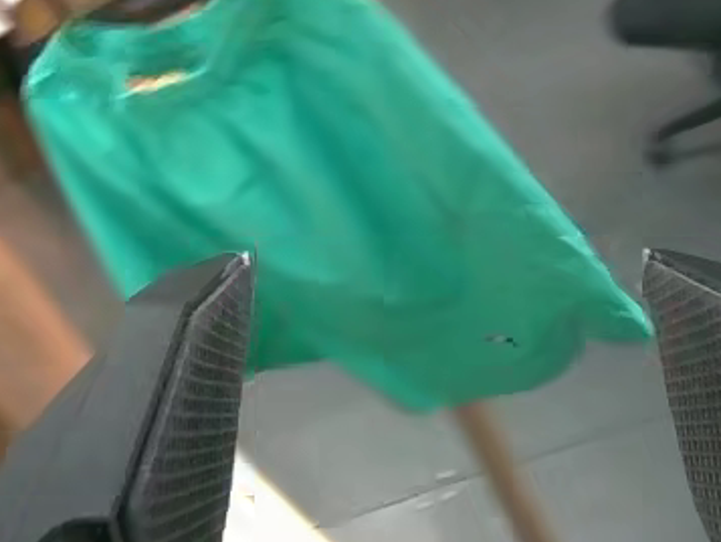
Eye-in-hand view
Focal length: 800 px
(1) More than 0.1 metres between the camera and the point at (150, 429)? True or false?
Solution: false
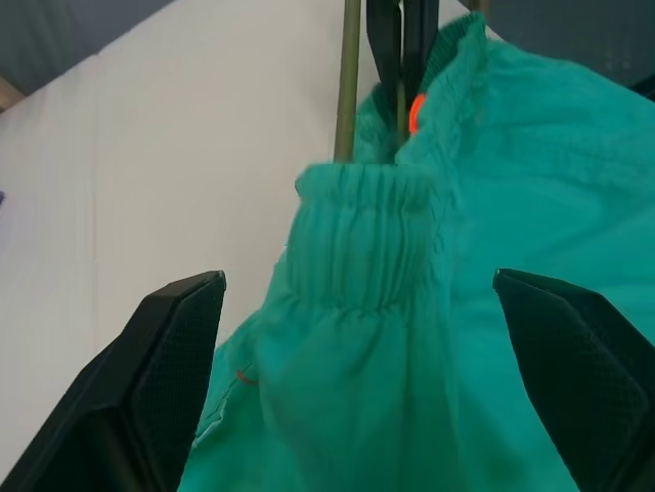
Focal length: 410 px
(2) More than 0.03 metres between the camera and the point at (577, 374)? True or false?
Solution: true
